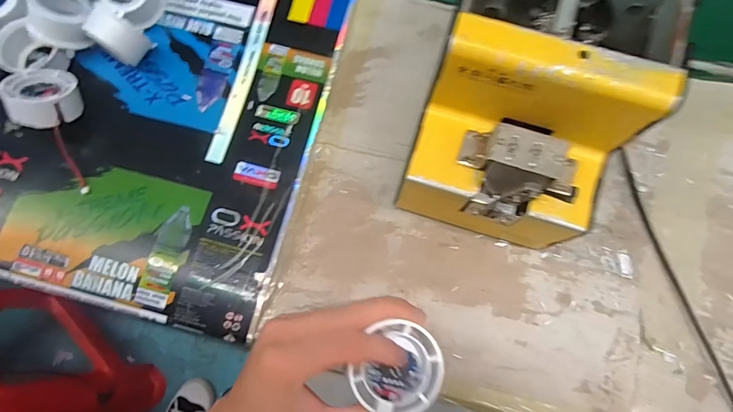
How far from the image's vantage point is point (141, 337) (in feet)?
3.224

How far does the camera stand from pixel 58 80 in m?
0.364

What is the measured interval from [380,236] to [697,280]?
257 millimetres

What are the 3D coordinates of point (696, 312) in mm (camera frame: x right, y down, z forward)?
(258, 84, 349)

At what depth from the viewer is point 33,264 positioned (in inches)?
13.04

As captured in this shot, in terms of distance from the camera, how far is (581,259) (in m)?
0.358

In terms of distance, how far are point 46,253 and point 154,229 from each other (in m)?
0.089

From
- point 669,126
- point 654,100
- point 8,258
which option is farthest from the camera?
point 669,126

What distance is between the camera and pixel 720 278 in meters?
0.360

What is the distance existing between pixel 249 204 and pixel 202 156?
2.43 inches

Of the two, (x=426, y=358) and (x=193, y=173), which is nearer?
(x=426, y=358)

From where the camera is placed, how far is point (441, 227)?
36.2cm

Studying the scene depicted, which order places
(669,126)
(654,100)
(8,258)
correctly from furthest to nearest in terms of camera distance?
(669,126)
(8,258)
(654,100)

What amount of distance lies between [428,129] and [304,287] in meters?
0.157

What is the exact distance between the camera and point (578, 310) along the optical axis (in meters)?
0.345

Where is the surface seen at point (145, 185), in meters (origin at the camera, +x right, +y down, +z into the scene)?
(-0.190, -0.018, 0.359)

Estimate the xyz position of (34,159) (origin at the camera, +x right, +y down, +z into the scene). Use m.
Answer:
(-0.290, -0.041, 0.359)

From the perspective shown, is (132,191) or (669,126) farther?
(669,126)

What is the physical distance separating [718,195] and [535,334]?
0.201 meters

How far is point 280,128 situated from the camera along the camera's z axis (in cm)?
38.5

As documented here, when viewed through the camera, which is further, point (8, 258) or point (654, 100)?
point (8, 258)

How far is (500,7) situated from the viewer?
32.3 centimetres

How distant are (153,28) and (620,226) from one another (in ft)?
1.479
